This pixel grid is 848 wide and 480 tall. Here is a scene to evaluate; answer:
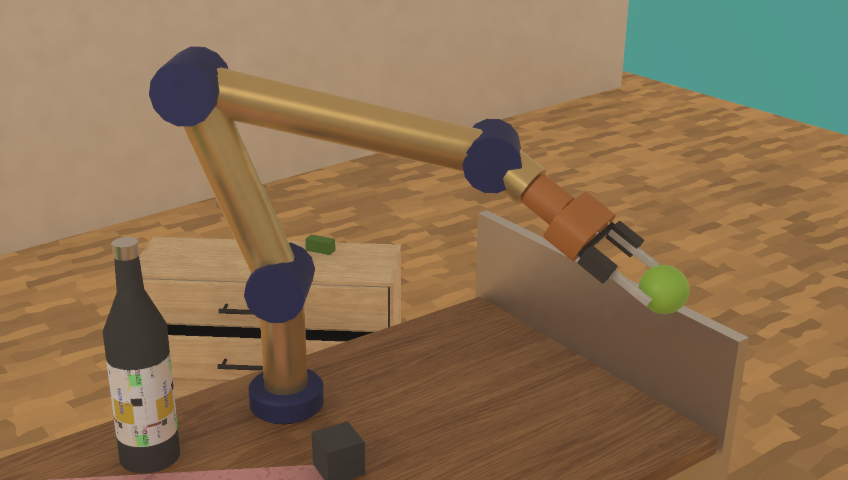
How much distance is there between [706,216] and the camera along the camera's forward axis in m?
4.189

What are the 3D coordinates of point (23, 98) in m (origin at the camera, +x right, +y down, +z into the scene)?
(-1.418, -0.501, 3.663)

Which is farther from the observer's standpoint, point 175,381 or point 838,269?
point 838,269

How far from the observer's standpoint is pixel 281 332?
4.474 ft

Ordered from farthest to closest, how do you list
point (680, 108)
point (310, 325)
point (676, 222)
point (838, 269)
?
point (680, 108) > point (676, 222) > point (838, 269) > point (310, 325)

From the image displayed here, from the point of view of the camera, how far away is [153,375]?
4.104 ft

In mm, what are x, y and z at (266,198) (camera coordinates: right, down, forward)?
(-201, -53, 1319)

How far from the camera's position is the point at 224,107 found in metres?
1.258

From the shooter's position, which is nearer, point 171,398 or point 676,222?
point 171,398

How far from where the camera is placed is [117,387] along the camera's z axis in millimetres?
1254

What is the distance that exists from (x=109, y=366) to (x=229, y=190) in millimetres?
258

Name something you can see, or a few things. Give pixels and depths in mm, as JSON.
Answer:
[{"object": "block", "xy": [338, 452], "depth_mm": 1266}]

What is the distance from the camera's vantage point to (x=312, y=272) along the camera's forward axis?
4.546 ft

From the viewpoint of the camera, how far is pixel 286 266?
1.327m

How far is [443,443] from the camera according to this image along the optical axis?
1363 millimetres

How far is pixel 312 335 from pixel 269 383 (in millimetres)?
1120

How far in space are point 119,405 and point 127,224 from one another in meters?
2.919

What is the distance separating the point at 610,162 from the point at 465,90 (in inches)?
33.10
